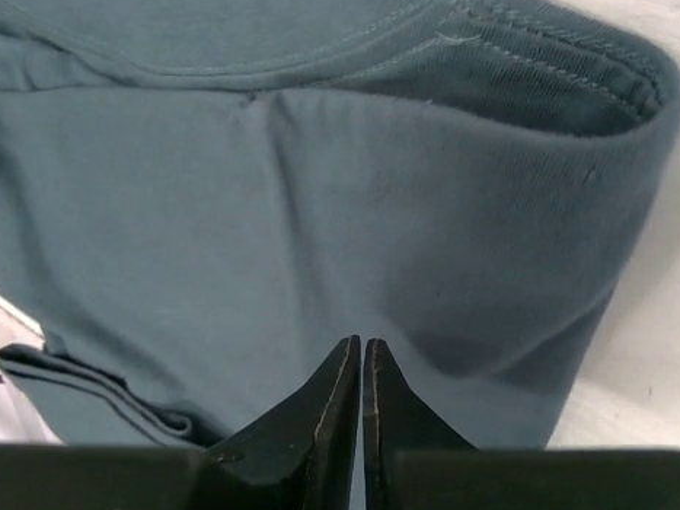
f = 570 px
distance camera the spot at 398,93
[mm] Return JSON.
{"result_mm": 128}
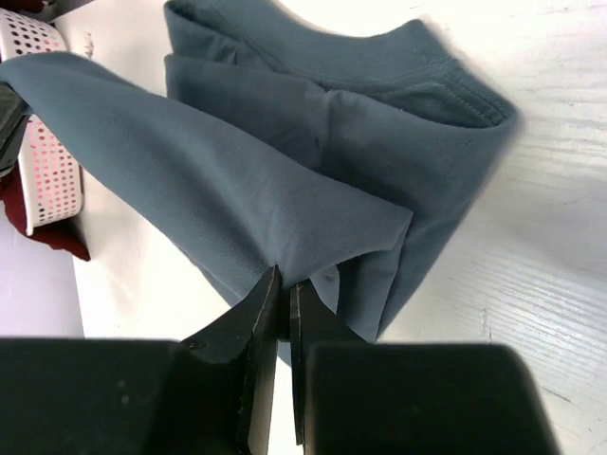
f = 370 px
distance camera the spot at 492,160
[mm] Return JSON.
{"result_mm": 164}
